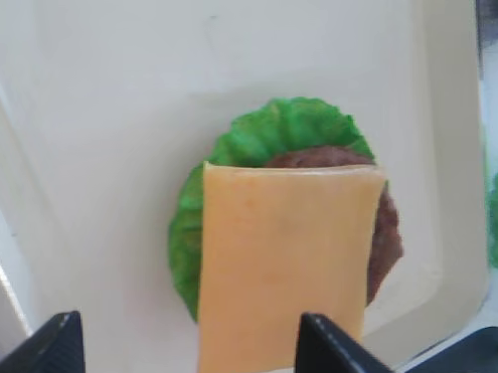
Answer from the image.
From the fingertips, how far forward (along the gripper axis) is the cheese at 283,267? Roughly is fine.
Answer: 7 centimeters
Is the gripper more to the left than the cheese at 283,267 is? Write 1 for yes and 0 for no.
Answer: 1
